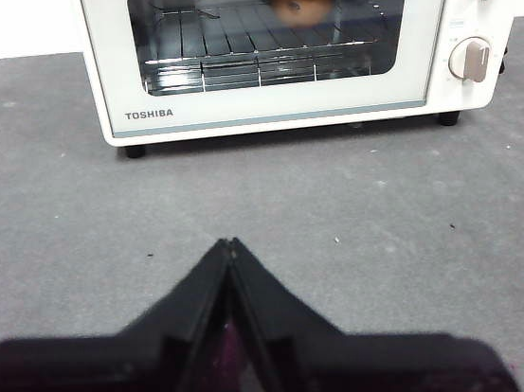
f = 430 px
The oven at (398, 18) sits 31.9cm from the gripper's fingertips.
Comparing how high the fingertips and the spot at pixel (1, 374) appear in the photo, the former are higher.
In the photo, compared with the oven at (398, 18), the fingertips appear lower.
